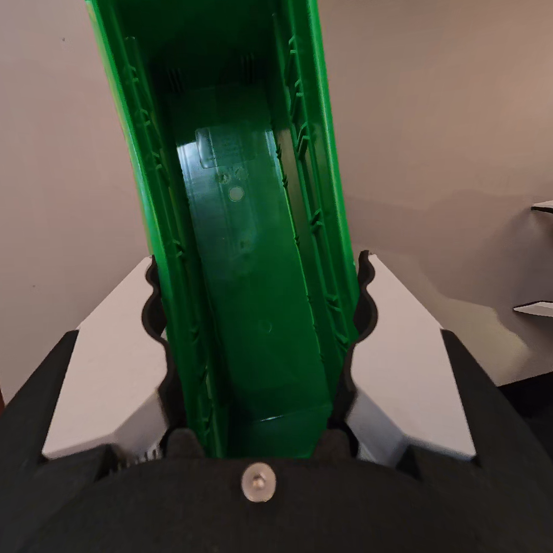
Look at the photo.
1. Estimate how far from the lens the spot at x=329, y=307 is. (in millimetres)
Around 172 millimetres.
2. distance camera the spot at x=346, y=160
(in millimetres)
320 millimetres, roughly.
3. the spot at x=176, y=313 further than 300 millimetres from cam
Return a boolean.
false
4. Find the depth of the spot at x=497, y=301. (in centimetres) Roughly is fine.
Roughly 33 centimetres from the viewpoint.
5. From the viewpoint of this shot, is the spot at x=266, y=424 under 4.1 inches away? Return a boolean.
false
